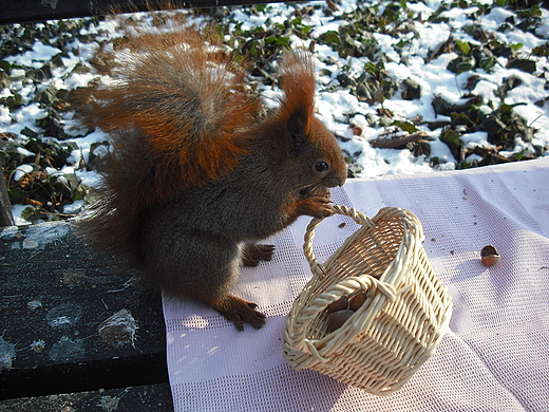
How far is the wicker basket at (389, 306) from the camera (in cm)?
25.7
